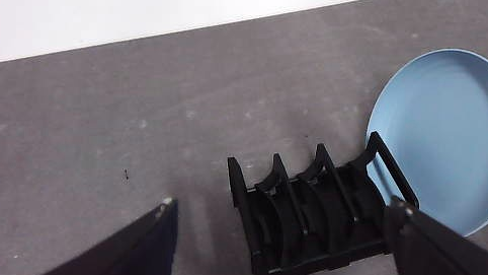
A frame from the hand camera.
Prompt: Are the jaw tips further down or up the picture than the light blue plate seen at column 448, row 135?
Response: down

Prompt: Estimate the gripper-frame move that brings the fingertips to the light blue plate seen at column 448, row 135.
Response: right 17.6 centimetres; down 11.6 centimetres; forward 34.2 centimetres

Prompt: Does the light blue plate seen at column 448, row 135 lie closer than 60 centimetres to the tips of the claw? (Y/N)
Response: Y

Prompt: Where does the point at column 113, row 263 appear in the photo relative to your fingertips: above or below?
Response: below

